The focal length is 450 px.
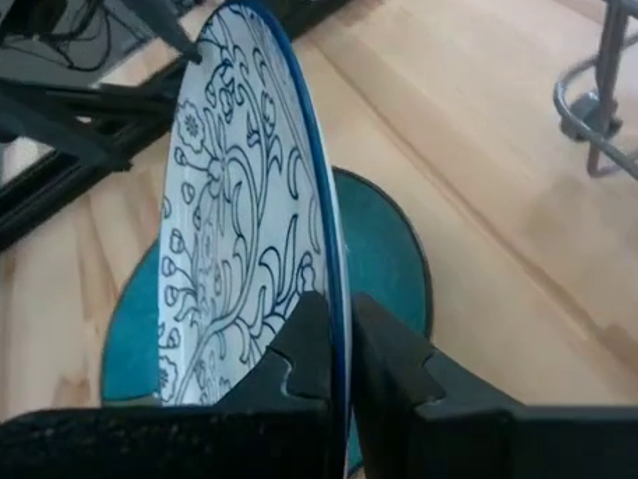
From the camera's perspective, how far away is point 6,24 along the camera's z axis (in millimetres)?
186

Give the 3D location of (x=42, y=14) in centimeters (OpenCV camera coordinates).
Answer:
(-12.5, -10.2, 20.0)

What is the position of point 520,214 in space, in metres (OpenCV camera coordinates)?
(0.108, -0.014, 0.243)

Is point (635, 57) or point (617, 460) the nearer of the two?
point (617, 460)

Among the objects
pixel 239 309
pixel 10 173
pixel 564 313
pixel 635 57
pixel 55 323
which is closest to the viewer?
pixel 239 309

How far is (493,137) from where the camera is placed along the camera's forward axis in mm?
274

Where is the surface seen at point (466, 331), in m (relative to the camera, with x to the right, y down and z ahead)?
(0.073, 0.045, 0.225)

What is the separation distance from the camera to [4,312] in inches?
15.63

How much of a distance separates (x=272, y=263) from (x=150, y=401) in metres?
0.18

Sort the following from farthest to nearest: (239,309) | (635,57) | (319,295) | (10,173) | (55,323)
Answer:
(10,173) > (55,323) > (635,57) > (239,309) > (319,295)

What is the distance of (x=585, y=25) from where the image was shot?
0.941ft

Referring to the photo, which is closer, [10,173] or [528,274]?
[528,274]

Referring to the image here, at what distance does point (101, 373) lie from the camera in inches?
11.60

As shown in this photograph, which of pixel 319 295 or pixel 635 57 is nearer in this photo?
pixel 319 295

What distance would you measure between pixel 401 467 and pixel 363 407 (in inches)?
0.84

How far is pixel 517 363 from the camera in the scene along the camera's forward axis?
0.21 meters

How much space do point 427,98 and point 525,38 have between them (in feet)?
0.24

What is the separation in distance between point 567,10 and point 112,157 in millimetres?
301

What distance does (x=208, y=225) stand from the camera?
0.579 feet

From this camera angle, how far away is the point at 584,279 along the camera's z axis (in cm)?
21.4

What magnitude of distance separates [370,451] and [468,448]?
0.141 feet

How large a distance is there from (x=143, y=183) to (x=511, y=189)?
1.008 ft

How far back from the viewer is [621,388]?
7.42 inches
